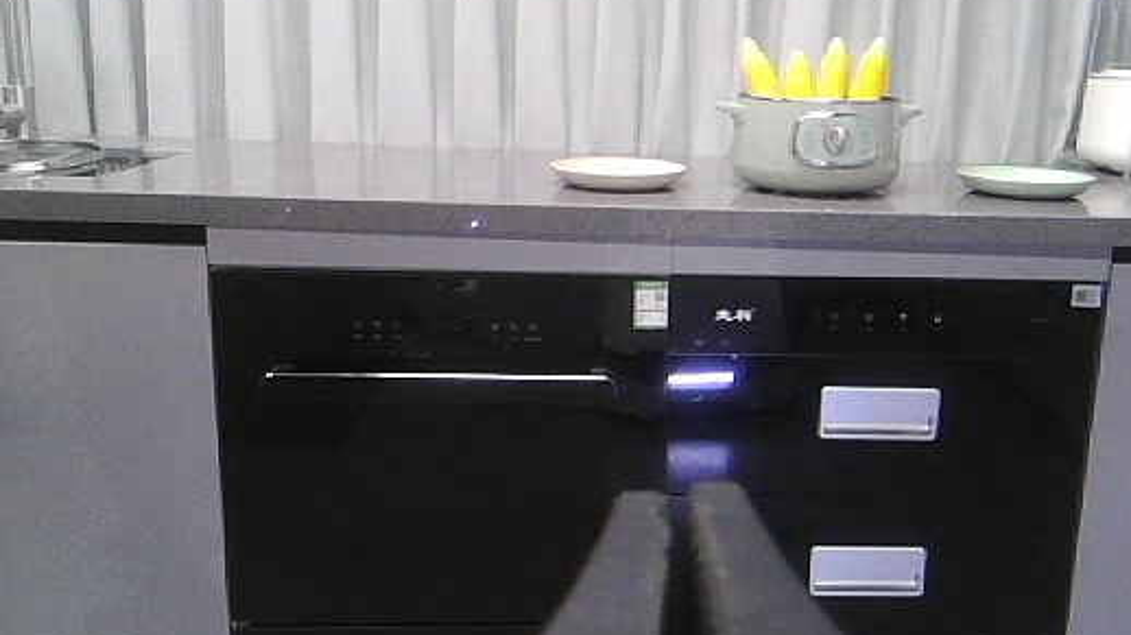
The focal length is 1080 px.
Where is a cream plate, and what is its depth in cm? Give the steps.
Position in the image: (1027, 182)
Opposite edges: (959, 177), (1087, 186)
Size in the image = sqrt((1087 - 959)**2 + (186 - 177)**2) = 128 px
True size ~ 17.6 cm
Depth = focal length * true size / size in the image = 1080 * 17.6 / 128 = 148.5 cm
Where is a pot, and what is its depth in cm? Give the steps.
Position in the image: (817, 147)
Opposite edges: (733, 142), (897, 147)
Size in the image = sqrt((897 - 733)**2 + (147 - 142)**2) = 164 px
True size ~ 22.9 cm
Depth = focal length * true size / size in the image = 1080 * 22.9 / 164 = 150.8 cm
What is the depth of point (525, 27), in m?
1.925
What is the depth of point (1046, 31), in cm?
198.6
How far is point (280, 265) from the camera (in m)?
1.366
